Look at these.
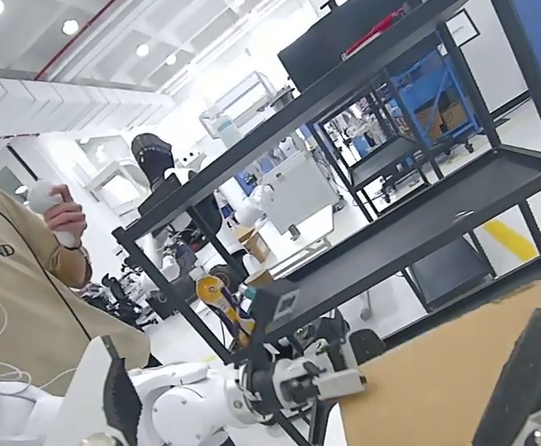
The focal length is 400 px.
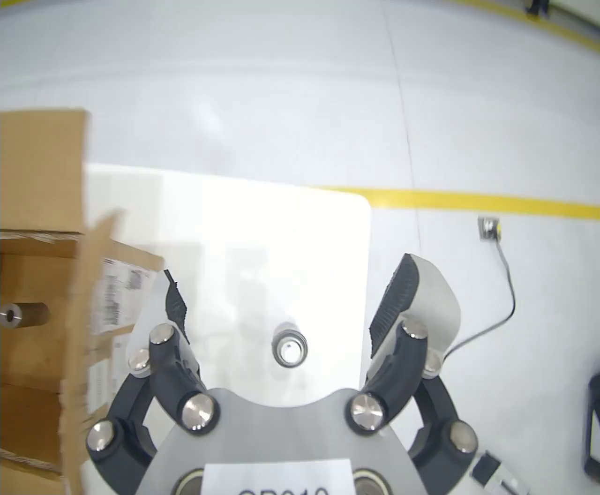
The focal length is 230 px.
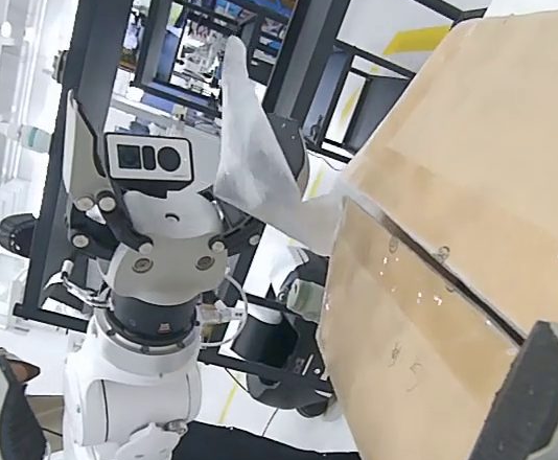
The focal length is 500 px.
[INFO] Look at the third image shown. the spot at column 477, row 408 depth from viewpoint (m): 0.200
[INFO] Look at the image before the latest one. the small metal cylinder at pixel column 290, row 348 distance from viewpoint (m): 0.249
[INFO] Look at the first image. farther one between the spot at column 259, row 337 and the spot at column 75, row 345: spot at column 75, row 345
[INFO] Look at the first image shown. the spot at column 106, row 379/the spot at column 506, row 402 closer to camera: spot at column 506, row 402
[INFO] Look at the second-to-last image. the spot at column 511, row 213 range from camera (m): 1.099
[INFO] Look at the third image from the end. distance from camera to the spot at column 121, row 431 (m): 0.091
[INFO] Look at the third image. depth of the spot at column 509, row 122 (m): 0.238
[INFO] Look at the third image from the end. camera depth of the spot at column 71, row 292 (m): 0.909
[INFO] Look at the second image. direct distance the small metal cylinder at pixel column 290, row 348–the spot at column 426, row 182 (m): 1.144
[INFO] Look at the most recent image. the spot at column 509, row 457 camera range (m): 0.077
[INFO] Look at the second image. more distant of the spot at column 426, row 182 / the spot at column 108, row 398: spot at column 426, row 182
